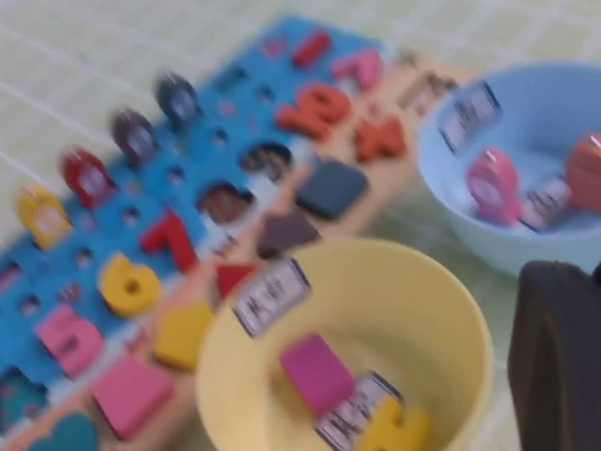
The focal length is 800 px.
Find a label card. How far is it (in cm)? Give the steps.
Location: (281, 288)
Edge pixels: (240, 322), (300, 271)
Span in pixels = √((300 − 240)² + (322 − 271)²) = 79 px
Actual span ≈ 3.7 cm
Distance from the camera = focal length × actual span / span in pixels = 800 × 3.7 / 79 = 37.5 cm
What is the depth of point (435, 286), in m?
0.355
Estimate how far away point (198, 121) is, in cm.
54.6
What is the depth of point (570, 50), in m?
0.508
